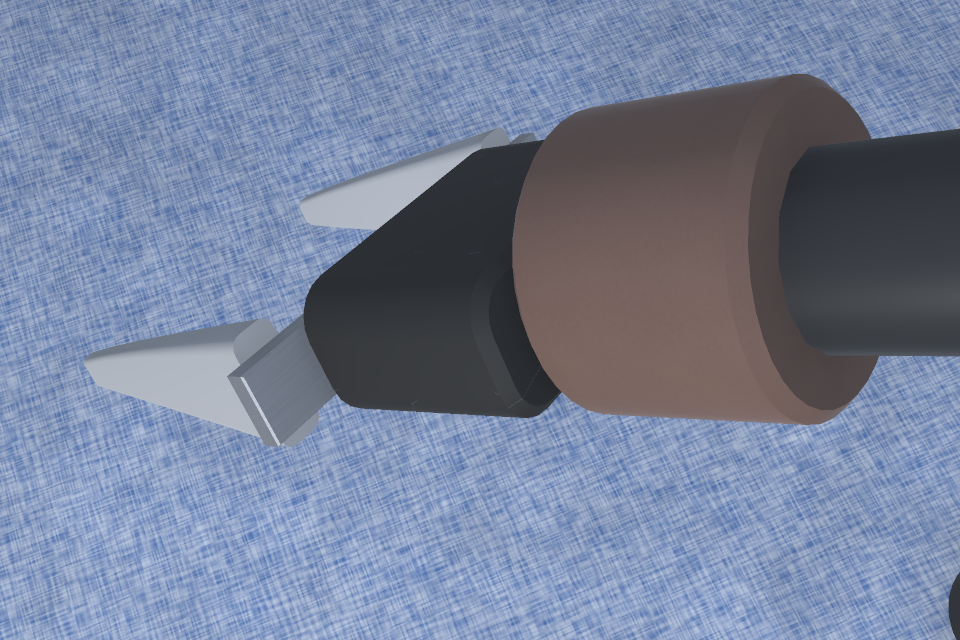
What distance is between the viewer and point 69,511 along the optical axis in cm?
64.7

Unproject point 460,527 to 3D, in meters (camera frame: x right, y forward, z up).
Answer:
(-0.011, 0.646, -0.114)

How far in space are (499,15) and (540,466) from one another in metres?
0.311

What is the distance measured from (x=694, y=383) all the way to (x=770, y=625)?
0.443 m

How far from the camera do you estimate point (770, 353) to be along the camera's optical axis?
21.5 cm

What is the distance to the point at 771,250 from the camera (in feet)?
0.706

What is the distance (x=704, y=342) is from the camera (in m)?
0.217

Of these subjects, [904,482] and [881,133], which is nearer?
[904,482]

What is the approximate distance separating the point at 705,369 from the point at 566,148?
2.17 inches

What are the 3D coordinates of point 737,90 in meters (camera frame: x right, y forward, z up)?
(0.050, 0.227, 0.044)

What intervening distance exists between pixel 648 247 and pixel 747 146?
26 mm

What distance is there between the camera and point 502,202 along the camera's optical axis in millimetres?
275

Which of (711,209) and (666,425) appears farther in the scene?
(666,425)

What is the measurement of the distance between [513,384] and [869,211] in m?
0.080

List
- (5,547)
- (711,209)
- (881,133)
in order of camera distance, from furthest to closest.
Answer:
(881,133), (5,547), (711,209)

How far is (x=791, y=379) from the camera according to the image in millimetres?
220

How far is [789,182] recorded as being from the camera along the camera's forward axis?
22.0cm

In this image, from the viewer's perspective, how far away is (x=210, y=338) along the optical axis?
28.2 centimetres

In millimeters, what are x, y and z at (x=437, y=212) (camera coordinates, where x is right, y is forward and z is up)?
(-10, 287, 26)

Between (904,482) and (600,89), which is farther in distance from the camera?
(600,89)

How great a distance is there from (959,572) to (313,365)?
480mm

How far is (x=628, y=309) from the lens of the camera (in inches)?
8.86

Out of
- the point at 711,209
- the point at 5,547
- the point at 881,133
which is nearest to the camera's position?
the point at 711,209
